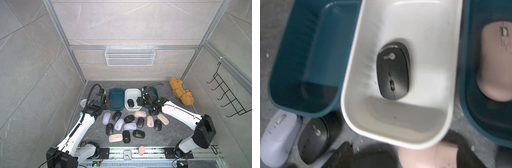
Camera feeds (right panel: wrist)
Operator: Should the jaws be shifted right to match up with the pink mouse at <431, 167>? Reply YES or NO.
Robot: YES
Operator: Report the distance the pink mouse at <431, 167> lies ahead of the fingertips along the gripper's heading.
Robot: Estimated 62mm.
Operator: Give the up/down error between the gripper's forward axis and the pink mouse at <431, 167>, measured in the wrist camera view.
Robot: Roughly 121mm down.
